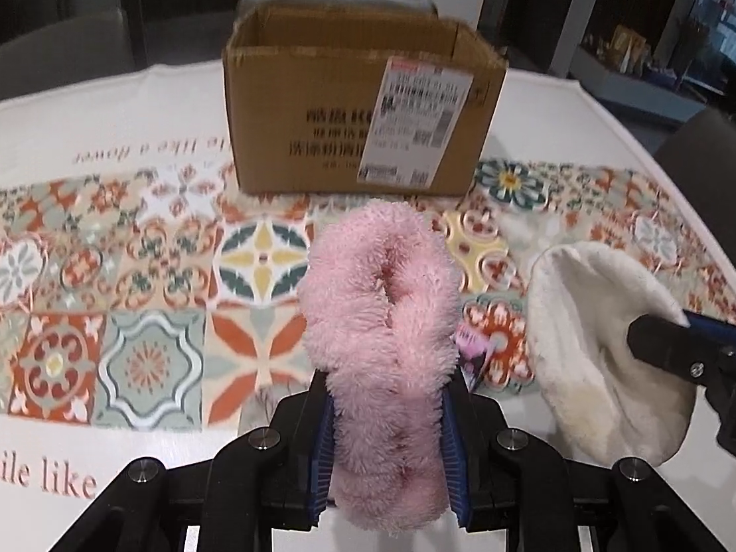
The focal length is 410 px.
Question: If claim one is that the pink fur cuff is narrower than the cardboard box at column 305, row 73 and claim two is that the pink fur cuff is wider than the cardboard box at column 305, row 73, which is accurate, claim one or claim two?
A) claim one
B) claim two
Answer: A) claim one

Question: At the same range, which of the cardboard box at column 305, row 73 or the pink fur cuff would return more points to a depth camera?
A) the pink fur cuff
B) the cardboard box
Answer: B) the cardboard box

